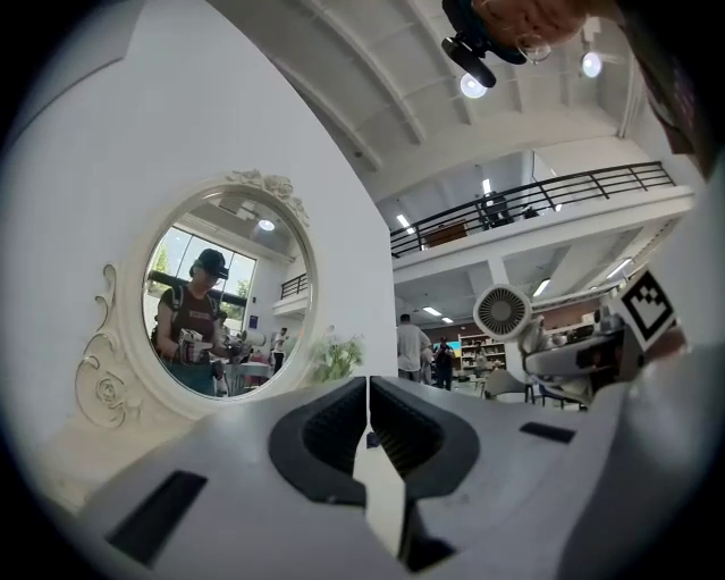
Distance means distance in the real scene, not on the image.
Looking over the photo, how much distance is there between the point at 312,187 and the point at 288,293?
47.5 centimetres

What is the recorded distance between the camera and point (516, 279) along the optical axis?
9.352ft

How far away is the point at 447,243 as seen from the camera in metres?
2.689

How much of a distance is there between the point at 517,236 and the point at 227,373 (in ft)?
10.838

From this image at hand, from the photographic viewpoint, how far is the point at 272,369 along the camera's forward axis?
1.338ft

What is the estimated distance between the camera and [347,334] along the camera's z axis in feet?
2.150

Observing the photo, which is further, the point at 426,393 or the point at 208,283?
the point at 208,283

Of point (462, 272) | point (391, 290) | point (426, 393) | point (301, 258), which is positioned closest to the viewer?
point (426, 393)

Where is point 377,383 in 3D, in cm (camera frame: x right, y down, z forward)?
(0.9, 5.6, 9.6)

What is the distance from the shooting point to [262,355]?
1.320 feet

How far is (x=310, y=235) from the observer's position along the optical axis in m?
0.563

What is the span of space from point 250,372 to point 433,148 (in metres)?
5.252

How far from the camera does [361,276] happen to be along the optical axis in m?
0.834

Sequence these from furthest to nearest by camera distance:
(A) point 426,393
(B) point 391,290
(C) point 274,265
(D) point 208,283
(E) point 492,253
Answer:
(E) point 492,253 → (B) point 391,290 → (C) point 274,265 → (D) point 208,283 → (A) point 426,393

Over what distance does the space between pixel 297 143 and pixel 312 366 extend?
94.6 cm

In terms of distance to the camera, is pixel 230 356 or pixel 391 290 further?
pixel 391 290

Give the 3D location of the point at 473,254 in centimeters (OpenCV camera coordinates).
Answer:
(176.9, -56.0, 240.7)

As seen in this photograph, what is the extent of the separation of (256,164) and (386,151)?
16.018 ft

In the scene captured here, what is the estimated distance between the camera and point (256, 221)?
1.523 feet

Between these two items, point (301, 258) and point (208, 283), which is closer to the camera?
point (208, 283)

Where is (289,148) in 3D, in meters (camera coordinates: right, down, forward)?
(-0.319, -0.620, 0.585)

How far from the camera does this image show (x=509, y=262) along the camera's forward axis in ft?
7.472

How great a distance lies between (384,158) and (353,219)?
463.2cm
